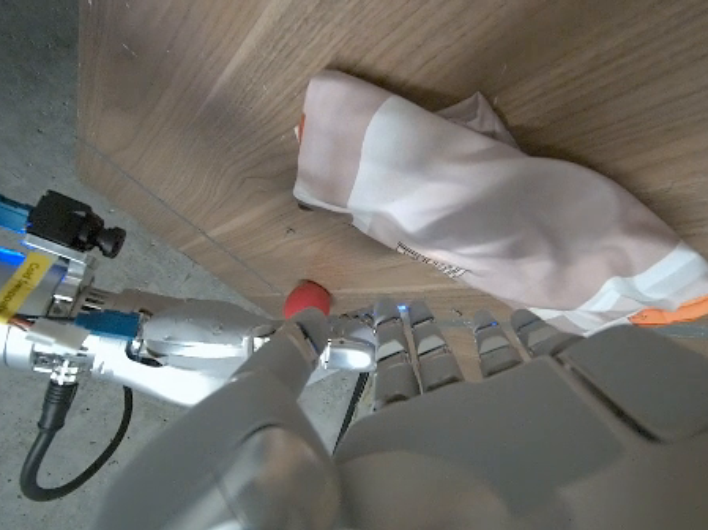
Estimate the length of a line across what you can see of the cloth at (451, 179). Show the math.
Real span ~ 29.8 cm
Endpoints: (304, 108), (699, 298)
Span in pixels = sqrt((699 - 304)**2 + (298 - 108)**2) = 438 px
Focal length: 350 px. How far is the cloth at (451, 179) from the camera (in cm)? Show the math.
Distance from the camera = focal length * real span / span in pixels = 350 * 29.8 / 438 = 23.8 cm
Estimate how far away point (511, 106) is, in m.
0.22
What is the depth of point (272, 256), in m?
0.60
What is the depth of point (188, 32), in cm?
27.5
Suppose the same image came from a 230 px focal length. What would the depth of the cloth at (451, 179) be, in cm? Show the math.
Distance from the camera = focal length * real span / span in pixels = 230 * 29.8 / 438 = 15.6 cm
